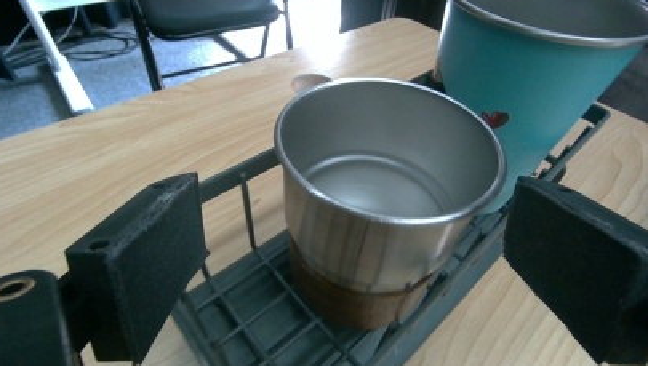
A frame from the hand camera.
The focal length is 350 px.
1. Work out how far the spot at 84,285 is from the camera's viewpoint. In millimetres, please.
61 millimetres
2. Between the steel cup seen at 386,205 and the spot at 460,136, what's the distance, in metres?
0.045 metres
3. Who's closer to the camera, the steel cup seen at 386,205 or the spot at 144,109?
the steel cup seen at 386,205
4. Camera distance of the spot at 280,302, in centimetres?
17.2 centimetres
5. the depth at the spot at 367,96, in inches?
6.0 inches
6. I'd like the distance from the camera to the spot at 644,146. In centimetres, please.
34.6 centimetres
